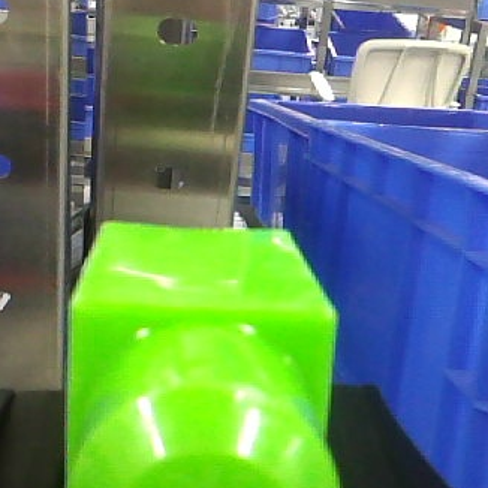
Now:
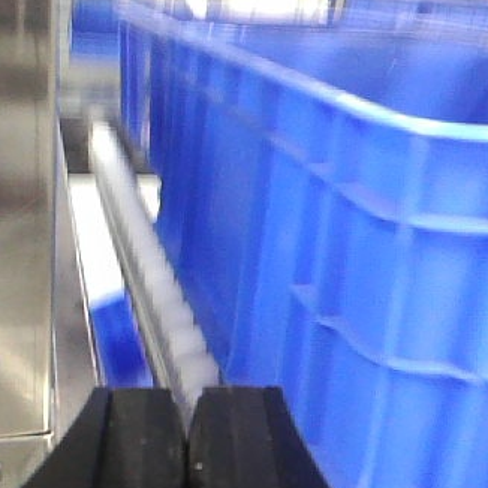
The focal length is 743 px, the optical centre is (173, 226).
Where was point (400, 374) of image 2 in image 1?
out of view
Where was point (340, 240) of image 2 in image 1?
out of view
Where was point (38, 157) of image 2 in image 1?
hidden
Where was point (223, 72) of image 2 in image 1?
[369, 162]
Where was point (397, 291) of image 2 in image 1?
out of view
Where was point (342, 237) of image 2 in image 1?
out of view
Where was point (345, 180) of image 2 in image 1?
out of view
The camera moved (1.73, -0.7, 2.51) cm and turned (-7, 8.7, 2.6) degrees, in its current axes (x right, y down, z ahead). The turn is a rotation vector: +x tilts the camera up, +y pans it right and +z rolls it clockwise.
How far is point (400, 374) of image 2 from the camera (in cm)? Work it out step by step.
In image 1: out of view, so can't triangulate
Depth ≈ 23.5 cm
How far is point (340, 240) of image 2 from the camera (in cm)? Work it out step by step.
In image 1: out of view, so can't triangulate
Depth ≈ 25.1 cm
